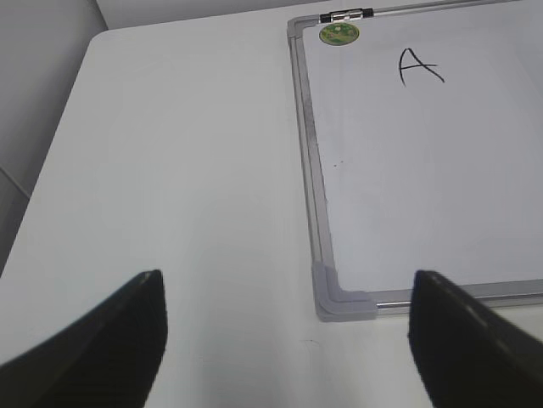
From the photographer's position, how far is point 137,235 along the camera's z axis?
0.415 meters

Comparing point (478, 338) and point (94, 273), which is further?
point (94, 273)

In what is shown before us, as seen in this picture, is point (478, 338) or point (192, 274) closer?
point (478, 338)

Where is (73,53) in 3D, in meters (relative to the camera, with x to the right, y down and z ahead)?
(-0.297, -0.205, 0.631)

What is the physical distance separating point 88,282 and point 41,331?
5.4 centimetres

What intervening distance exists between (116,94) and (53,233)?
21.4cm

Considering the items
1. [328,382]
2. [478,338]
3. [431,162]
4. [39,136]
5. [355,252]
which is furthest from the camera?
[39,136]

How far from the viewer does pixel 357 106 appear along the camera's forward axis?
48.8 cm

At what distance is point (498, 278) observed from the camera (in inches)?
13.65

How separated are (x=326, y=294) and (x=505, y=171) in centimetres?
21.9

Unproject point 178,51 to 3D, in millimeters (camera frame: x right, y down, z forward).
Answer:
(-134, -199, 603)

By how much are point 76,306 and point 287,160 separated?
0.247 meters

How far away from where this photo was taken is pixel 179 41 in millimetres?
620

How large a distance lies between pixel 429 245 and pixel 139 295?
1.051 feet

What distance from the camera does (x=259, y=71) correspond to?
55.3 cm

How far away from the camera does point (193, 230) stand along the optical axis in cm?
41.1

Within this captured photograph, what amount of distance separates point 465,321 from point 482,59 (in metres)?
0.514

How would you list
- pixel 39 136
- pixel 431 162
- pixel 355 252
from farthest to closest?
1. pixel 39 136
2. pixel 431 162
3. pixel 355 252

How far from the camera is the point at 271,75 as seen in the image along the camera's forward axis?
54.6 cm

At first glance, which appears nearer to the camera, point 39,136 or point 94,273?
point 94,273

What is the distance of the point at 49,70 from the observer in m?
0.576

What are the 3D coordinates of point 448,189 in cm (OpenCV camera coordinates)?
(17.1, 0.0, 40.5)

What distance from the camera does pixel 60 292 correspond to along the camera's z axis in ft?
1.264
